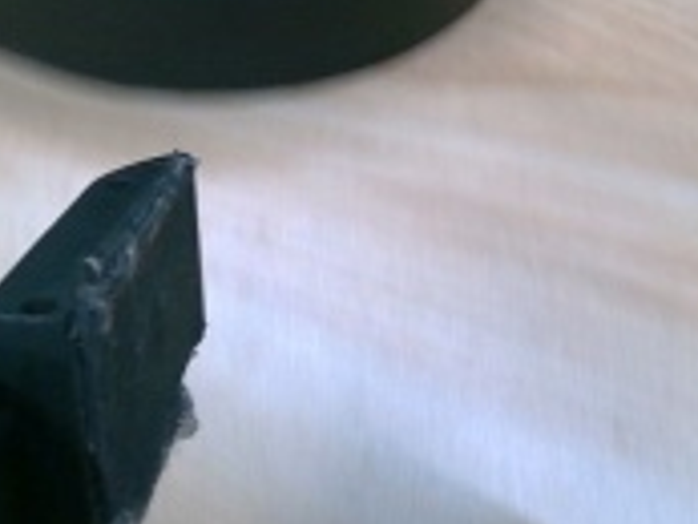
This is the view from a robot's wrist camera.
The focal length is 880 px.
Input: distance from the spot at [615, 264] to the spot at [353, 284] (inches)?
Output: 1.9
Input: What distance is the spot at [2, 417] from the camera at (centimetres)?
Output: 6.9
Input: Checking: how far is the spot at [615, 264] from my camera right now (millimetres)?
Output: 157
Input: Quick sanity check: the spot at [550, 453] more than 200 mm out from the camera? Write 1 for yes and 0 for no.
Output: 0
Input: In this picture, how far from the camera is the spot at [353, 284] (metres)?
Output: 0.151
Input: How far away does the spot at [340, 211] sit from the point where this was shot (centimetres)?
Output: 15.9
